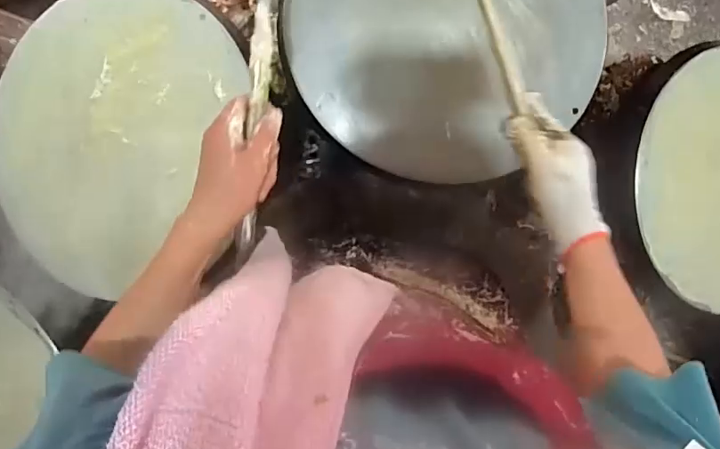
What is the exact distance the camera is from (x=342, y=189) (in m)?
1.350

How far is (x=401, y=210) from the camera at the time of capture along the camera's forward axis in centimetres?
136.9

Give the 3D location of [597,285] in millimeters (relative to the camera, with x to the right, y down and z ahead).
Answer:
(220, 62, 479)

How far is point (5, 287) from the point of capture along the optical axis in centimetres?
61.8

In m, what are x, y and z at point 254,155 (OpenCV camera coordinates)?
(-0.086, -0.054, 0.436)

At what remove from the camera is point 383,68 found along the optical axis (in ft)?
1.946

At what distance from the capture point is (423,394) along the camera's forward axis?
286mm

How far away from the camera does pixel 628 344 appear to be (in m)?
0.449

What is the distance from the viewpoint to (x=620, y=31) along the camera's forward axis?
1304 mm

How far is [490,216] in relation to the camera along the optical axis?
139.4 centimetres

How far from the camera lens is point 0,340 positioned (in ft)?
2.048

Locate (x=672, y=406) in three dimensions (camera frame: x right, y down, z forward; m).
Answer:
(0.240, 0.155, 0.371)
